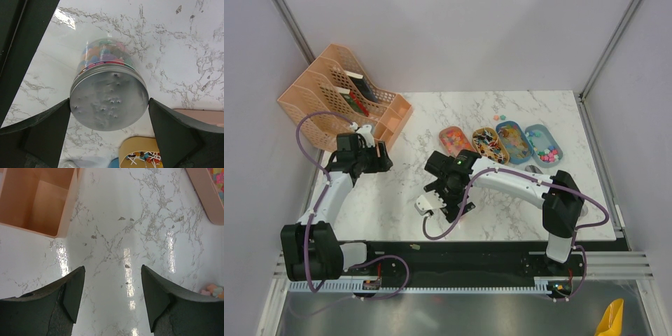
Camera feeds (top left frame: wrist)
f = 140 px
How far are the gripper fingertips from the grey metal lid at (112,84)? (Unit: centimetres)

The fingertips are 2.9 centimetres from the grey metal lid at (112,84).

